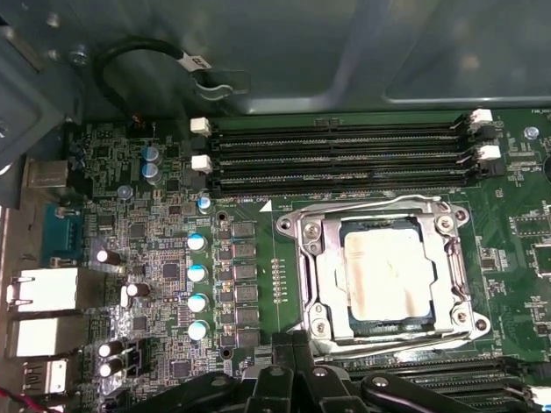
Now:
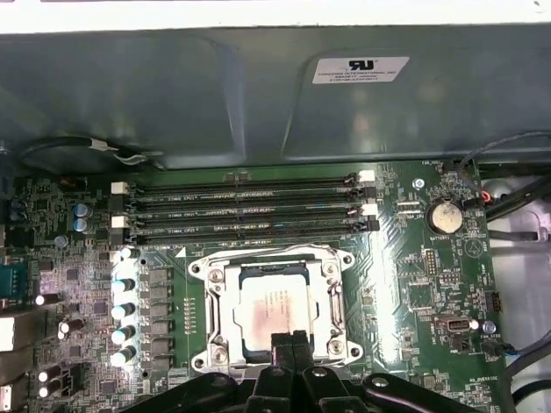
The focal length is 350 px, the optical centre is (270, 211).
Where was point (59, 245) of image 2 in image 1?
[122, 196]
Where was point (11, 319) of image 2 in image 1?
[74, 270]
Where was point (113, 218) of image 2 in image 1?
[194, 158]
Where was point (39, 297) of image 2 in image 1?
[102, 253]
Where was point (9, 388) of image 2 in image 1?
[63, 362]
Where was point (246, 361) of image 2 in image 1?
[354, 334]
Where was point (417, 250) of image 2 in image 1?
[538, 206]
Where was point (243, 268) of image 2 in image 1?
[343, 222]
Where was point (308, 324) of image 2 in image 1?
[426, 289]
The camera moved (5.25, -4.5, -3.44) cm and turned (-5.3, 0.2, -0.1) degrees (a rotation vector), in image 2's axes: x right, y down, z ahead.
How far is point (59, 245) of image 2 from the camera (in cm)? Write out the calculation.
In image 1: (122, 196)
Lens distortion: small
With the camera's turn undone = (122, 196) rotated by (5.3, -0.2, 0.1) degrees = (119, 163)
Parallax in y = 163 - 245 = -82 px
Pixels from centre = 163 - 211 = -48 px
Depth = (focal length * move down - pixels from centre * move ahead) / parallax = (350 * (-4.5) - (-48) * (-3.44)) / (-82) = (-1575 - 165.12) / (-82) = -1740.12 / (-82) = 21.2 cm
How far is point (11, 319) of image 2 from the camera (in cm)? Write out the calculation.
In image 1: (74, 270)
Lens distortion: small
With the camera's turn undone = (74, 270) rotated by (5.3, -0.2, 0.1) degrees = (75, 237)
Parallax in y = 237 - 319 = -82 px
Pixels from centre = 237 - 211 = 26 px
Depth = (focal length * move down - pixels from centre * move ahead) / parallax = (350 * (-4.5) - 26 * (-3.44)) / (-82) = (-1575 - (-89.44)) / (-82) = -1485.56 / (-82) = 18.1 cm
